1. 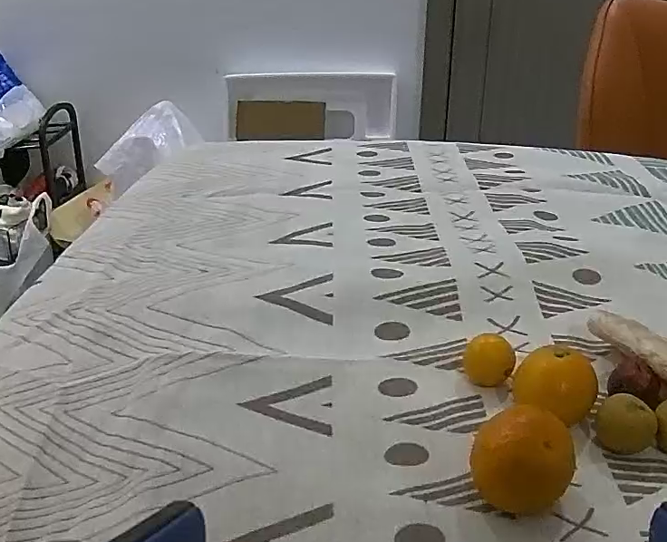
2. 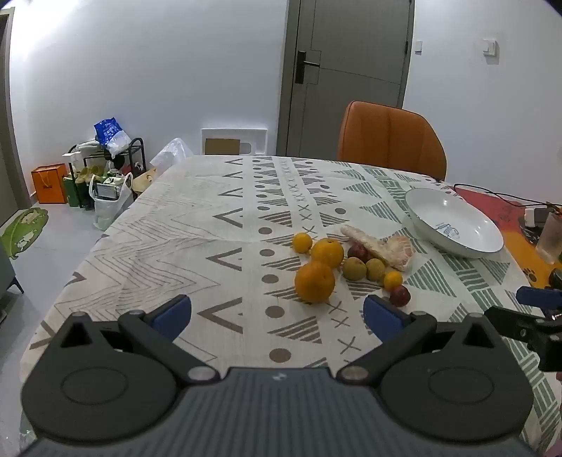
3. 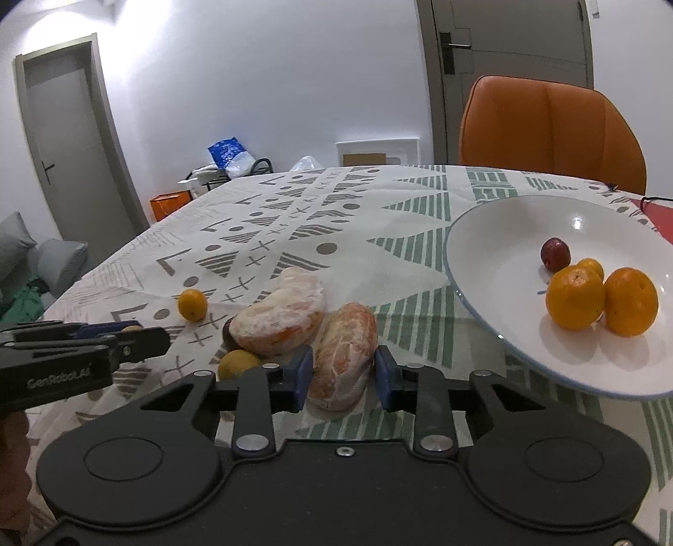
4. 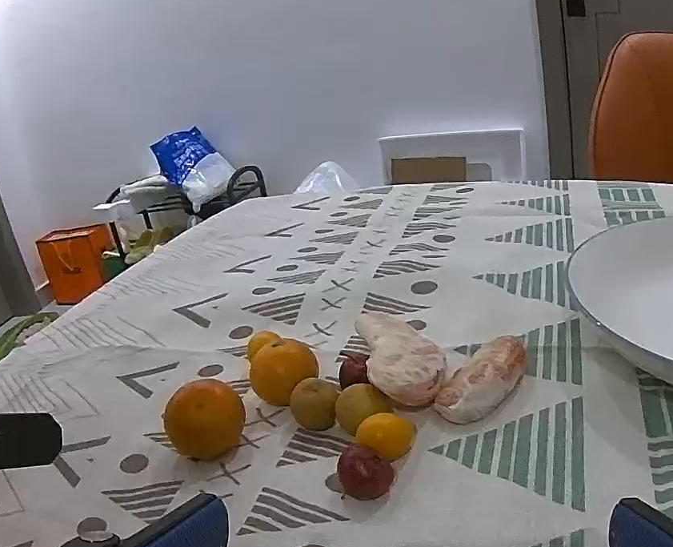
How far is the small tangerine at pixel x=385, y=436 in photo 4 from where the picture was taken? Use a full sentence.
Relative to the camera, the small tangerine at pixel x=385, y=436 in photo 4 sits at a depth of 0.265 m.
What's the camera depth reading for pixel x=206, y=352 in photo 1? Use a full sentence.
Seen from the camera, pixel x=206, y=352 in photo 1 lies at a depth of 0.339 m.
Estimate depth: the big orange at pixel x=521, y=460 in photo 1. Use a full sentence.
Along the camera's viewing axis, the big orange at pixel x=521, y=460 in photo 1 is 0.230 m out.
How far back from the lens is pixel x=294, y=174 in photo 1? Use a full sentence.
Looking through the camera, pixel x=294, y=174 in photo 1 is about 0.564 m away.
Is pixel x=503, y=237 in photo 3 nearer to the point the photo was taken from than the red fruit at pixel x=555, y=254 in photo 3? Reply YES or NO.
NO
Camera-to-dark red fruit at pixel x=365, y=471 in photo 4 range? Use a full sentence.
The z-distance from the camera to the dark red fruit at pixel x=365, y=471 in photo 4 is 0.246 m.
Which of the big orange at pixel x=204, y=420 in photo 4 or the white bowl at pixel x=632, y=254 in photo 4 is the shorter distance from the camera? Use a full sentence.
Between the big orange at pixel x=204, y=420 in photo 4 and the white bowl at pixel x=632, y=254 in photo 4, the one closer to the camera is the big orange.
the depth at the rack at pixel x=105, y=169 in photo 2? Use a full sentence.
The depth at the rack at pixel x=105, y=169 in photo 2 is 1.585 m.
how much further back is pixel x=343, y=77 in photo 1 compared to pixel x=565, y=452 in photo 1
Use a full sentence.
Subtracting the depth of pixel x=565, y=452 in photo 1 from that of pixel x=343, y=77 in photo 1 gives 1.517 m.
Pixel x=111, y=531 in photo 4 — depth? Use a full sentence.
The distance from the camera to pixel x=111, y=531 in photo 4 is 0.263 m.
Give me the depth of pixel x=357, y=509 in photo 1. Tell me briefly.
The depth of pixel x=357, y=509 in photo 1 is 0.247 m.
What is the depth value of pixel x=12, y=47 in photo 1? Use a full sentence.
Seen from the camera, pixel x=12, y=47 in photo 1 lies at a depth of 1.765 m.
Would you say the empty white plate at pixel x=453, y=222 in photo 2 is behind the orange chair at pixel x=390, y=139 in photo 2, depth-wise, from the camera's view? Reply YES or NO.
NO
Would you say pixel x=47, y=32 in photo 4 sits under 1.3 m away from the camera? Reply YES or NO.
NO
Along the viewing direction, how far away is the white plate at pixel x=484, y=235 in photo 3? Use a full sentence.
The camera's distance to the white plate at pixel x=484, y=235 in photo 3 comes out to 0.214 m.
